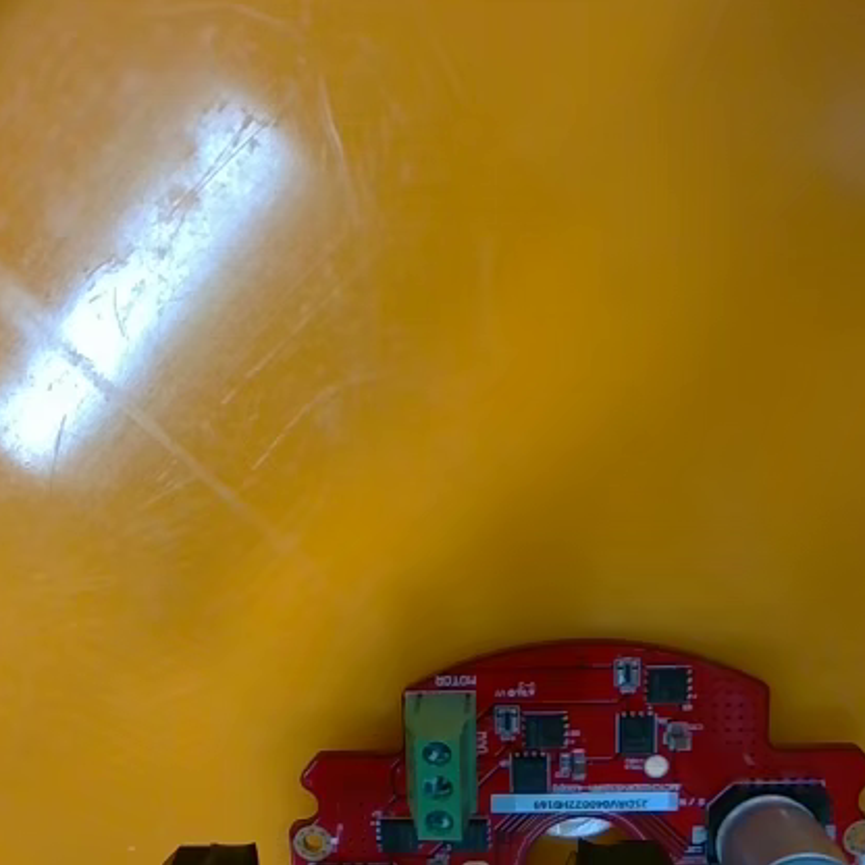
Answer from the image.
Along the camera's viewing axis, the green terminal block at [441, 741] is 11.0 cm out.
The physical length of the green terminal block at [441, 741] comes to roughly 2.0 cm.
